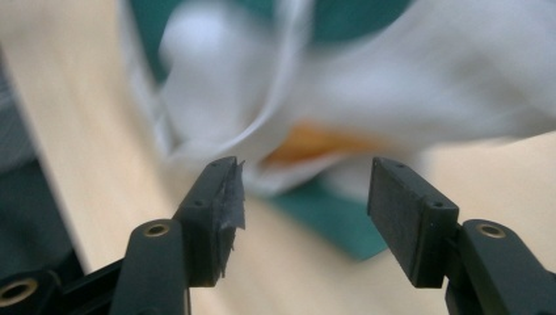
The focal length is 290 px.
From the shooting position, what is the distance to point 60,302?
5.7 centimetres

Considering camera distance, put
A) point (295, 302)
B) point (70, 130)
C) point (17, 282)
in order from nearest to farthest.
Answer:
point (17, 282), point (295, 302), point (70, 130)

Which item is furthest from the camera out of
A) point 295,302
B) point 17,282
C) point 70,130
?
point 70,130

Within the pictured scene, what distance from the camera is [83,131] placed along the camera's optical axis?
28.2 centimetres

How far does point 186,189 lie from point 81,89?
0.179 meters

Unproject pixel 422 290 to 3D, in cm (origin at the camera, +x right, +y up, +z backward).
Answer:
(11.0, -10.1, -21.4)

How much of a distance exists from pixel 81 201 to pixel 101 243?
0.150 feet

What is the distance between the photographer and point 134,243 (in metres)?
0.061

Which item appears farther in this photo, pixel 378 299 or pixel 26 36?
pixel 26 36

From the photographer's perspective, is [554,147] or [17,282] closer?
[17,282]

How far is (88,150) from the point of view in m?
0.271

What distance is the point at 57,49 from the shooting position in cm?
34.4

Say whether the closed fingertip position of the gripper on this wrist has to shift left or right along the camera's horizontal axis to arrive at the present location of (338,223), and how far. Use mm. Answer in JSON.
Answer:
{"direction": "right", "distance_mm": 41}

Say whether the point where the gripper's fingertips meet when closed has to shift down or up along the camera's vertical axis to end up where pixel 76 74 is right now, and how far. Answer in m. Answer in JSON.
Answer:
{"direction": "up", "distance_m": 0.101}

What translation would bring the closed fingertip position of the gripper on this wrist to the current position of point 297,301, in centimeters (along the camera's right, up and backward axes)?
(0.5, -9.9, -9.6)

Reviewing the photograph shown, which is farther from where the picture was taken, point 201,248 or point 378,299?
point 378,299

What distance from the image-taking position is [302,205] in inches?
9.44

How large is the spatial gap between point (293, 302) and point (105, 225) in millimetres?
164

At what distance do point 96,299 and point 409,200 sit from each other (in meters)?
0.079

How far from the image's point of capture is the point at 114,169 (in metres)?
0.261

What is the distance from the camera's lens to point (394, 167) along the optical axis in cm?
9.2

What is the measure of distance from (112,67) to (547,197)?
465 millimetres

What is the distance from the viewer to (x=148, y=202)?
0.245 m

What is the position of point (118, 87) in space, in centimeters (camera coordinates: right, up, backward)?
(-17.6, 7.7, -31.4)

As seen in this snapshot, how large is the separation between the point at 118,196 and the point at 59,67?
0.644 feet

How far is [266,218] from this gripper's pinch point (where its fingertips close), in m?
0.137

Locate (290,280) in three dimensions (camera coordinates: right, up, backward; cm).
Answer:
(1.0, -9.3, -21.6)
